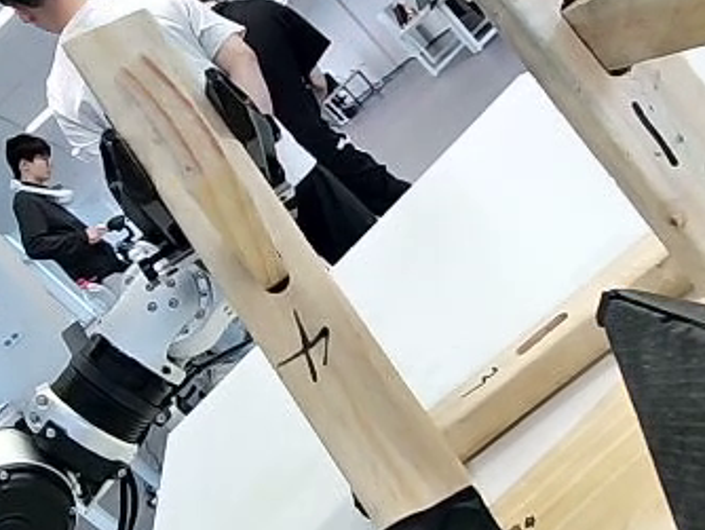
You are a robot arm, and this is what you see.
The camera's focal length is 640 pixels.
1. Point [191, 153] and point [220, 391]: which is further from the camera?
Between point [191, 153] and point [220, 391], the greater distance from the camera belongs to point [220, 391].
2. How far is point [682, 93] from me, looking through this camera (centimeters)?
Relative to the camera, point [682, 93] sits at a depth of 23.5 cm.
3. How far from the camera would you say point [201, 150] is (centimeters)?
From the viewpoint of this photo, point [201, 150] is 22.0 cm away.
4. Compute the depth of point [649, 184] in camera coordinates. (in centimeters)
The distance from the camera to point [649, 184] is 22.9 cm.
5. How far into the scene is point [345, 457], counting from the camera (centimeters)?
The range from the camera to point [345, 457] is 21.6 cm.
6. Kindly provide the distance between point [345, 457] and point [191, 153]. (in centimeters)
As the crow flies, point [345, 457] to point [191, 153] is 11.7 cm.
7. Find out if point [283, 368] is farther than 30 cm from the camera
No
